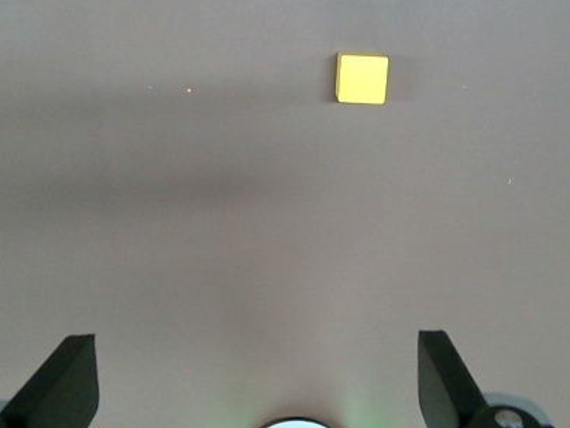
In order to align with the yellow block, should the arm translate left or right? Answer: right
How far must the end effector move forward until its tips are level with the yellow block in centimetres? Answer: 42.2 cm
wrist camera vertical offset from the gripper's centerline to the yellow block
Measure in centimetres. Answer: up 7.4 cm
